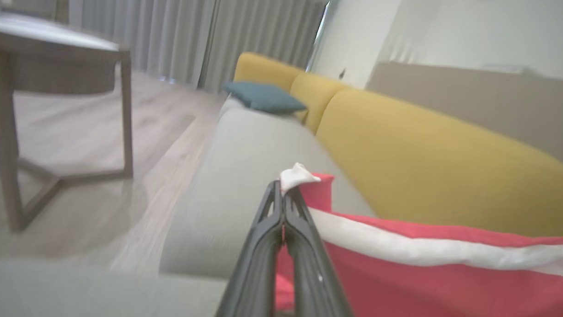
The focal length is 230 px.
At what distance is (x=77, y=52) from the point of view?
0.57 metres

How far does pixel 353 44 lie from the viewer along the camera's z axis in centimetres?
205.8

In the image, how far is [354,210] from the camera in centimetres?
64.9

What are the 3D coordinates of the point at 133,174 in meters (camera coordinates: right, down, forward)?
(-0.684, 0.072, 1.019)

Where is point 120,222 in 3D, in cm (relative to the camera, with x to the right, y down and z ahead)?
(-58.6, 23.2, 79.0)

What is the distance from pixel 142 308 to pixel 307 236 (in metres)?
0.29

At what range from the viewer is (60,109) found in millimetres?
1414

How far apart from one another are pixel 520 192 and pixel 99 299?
725mm

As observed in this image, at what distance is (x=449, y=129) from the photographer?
2.059 ft

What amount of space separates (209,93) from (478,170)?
3242 millimetres

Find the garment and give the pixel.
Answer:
[423, 278]

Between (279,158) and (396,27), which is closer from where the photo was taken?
(279,158)

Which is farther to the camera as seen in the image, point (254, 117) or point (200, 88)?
point (200, 88)

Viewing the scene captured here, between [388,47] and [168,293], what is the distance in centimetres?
181.4

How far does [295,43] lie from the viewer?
331.0 centimetres

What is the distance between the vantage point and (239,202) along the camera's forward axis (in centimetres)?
51.1

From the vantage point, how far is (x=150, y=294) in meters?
0.27

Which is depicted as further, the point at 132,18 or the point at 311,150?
the point at 132,18

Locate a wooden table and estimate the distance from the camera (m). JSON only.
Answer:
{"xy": [56, 107], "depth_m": 1.417}
